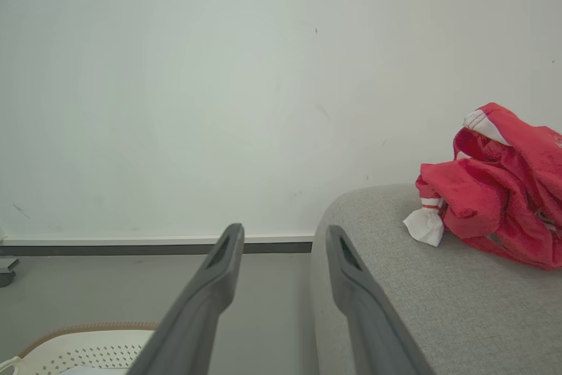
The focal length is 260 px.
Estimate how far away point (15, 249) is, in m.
0.817
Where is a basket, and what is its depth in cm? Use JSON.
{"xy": [101, 346], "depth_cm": 47.2}
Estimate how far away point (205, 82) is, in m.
0.598
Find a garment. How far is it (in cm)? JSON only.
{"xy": [527, 195], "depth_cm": 23.7}
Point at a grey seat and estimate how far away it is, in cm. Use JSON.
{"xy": [515, 325], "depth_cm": 21.0}
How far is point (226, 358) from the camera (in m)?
0.562
